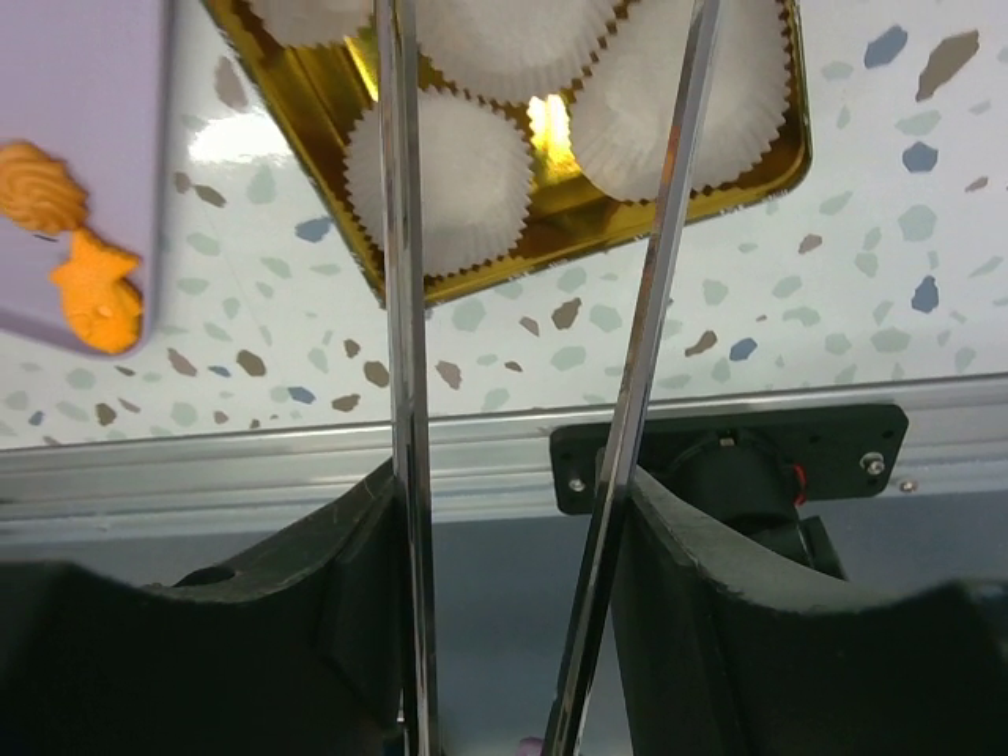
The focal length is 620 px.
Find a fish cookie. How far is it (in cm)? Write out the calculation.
Location: (43, 200)
Edges: (43, 151), (43, 232)
Apparent span = 232 - 151 = 81 px
Physical span ≈ 3.5 cm
Depth = focal length · physical span / apparent span = 620 · 3.5 / 81 = 26.8 cm
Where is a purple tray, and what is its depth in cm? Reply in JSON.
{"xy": [82, 63], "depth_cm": 24.5}
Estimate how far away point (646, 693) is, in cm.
9.5
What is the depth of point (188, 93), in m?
0.252
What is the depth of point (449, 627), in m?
0.502
